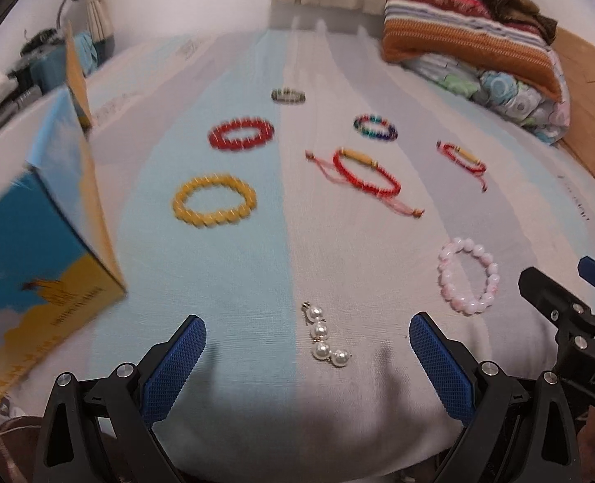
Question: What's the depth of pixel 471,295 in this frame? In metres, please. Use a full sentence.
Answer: Looking through the camera, pixel 471,295 is about 0.167 metres away.

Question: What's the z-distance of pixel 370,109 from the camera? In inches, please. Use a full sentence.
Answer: In this image, the depth of pixel 370,109 is roughly 14.5 inches.

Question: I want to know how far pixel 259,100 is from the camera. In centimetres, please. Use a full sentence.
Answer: Measured from the camera, pixel 259,100 is 35.5 centimetres away.

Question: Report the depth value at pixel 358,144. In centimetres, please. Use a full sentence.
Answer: The range from the camera to pixel 358,144 is 27.9 centimetres.

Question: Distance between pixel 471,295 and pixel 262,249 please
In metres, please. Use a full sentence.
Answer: distance from pixel 471,295 to pixel 262,249 is roughly 0.171 metres

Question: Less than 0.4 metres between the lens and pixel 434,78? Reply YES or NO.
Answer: NO

